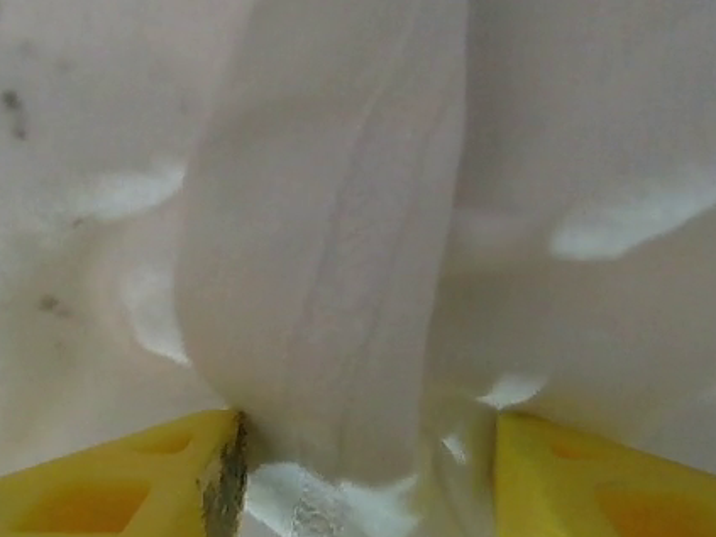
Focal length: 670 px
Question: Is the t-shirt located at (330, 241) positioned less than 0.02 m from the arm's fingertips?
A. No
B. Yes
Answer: A

